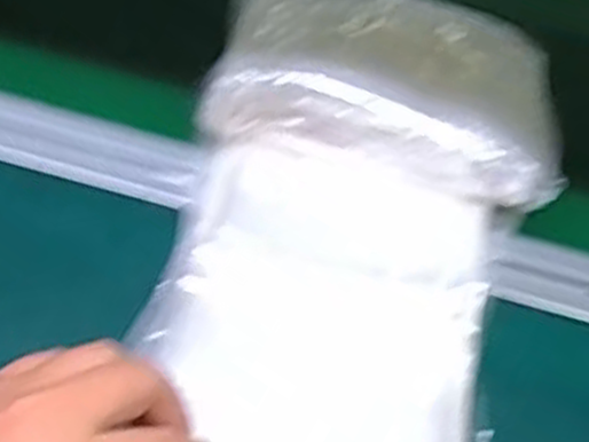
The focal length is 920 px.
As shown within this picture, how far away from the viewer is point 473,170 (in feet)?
1.530

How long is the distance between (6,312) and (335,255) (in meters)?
0.156

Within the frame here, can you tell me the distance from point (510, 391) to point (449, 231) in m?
0.083

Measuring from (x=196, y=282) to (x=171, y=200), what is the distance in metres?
0.069

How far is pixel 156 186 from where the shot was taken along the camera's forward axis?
476mm

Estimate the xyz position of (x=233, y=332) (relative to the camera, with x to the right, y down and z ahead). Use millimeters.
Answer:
(-27, 48, 397)

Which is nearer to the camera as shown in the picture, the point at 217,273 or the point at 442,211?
the point at 217,273

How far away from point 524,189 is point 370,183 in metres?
0.072

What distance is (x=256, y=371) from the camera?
386 millimetres

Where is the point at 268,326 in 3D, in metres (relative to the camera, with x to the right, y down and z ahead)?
(-0.012, 0.046, 0.403)

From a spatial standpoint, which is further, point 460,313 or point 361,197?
point 361,197

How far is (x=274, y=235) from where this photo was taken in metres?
0.435

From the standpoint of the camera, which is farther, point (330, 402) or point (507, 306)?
point (507, 306)

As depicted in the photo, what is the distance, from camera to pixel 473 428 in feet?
1.339

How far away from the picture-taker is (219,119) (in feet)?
1.539

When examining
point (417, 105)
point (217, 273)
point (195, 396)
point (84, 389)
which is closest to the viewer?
point (84, 389)

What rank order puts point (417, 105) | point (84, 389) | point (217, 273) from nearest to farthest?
1. point (84, 389)
2. point (217, 273)
3. point (417, 105)

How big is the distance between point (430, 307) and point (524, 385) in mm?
56

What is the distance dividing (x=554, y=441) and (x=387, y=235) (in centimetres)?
11.7

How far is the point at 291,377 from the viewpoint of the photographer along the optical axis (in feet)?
1.279

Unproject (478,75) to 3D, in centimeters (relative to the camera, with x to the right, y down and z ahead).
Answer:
(9.4, -7.6, 50.2)

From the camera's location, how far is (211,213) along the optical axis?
1.453 feet

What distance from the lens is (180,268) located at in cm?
41.8
